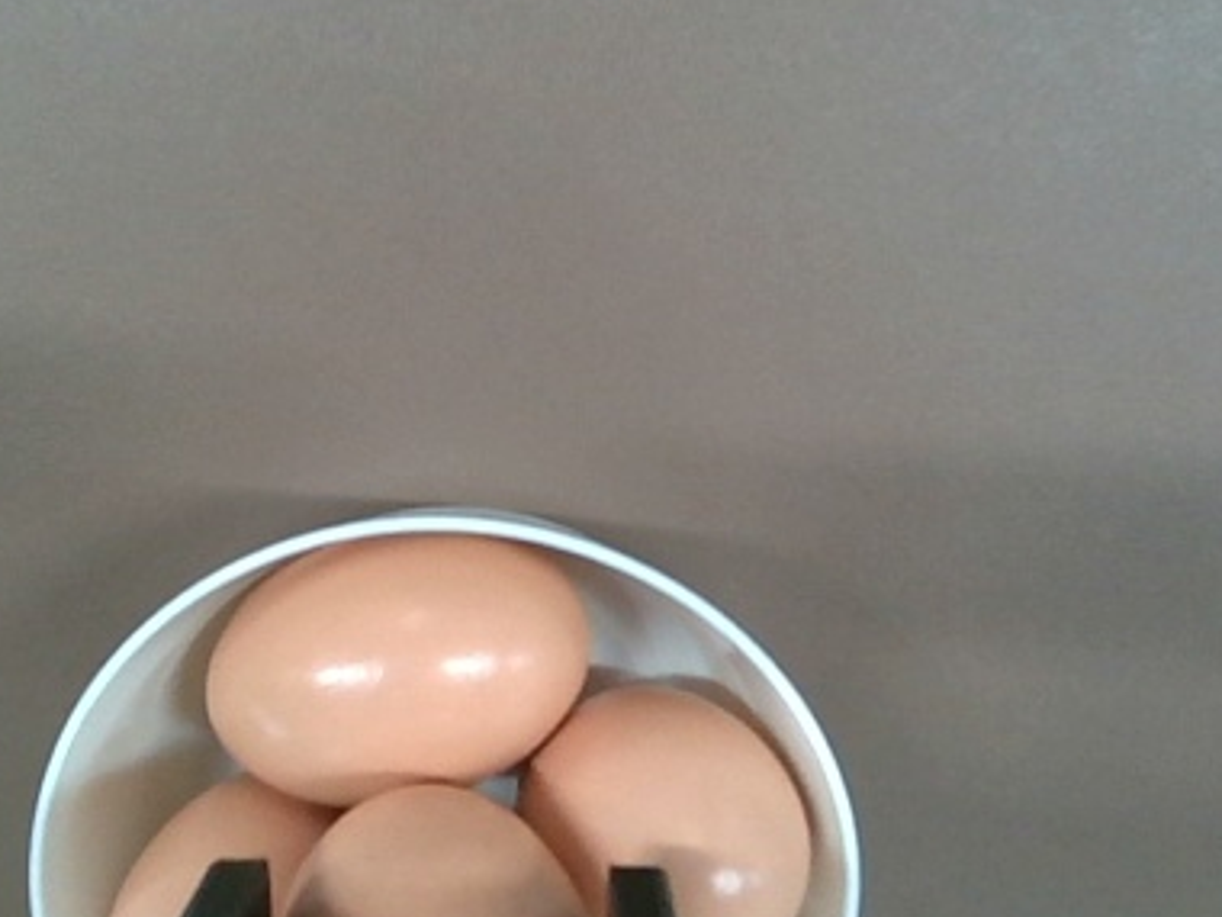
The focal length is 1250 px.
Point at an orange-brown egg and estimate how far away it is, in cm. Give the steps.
Position in the image: (393, 661)
Endpoints: (208, 695), (586, 635)
Apparent span = √((586 - 208)² + (695 - 635)²) = 383 px
Physical span ≈ 5.8 cm
Depth = focal length · physical span / apparent span = 1250 · 5.8 / 383 = 18.9 cm
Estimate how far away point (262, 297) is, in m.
0.203
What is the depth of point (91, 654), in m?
0.218
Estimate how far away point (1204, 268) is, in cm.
20.1
